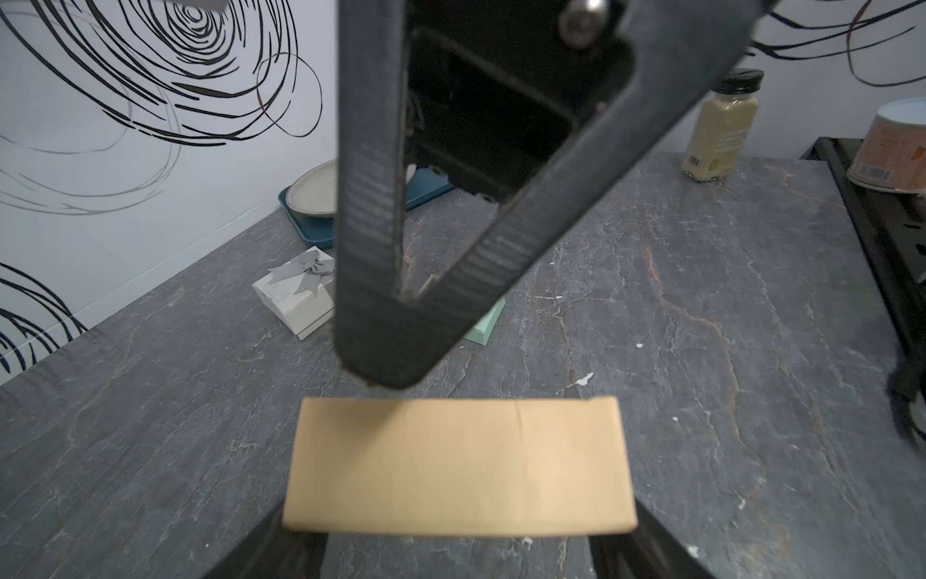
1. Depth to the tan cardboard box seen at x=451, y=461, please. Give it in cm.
~7.4 centimeters
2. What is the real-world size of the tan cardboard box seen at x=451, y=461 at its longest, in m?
~0.078 meters
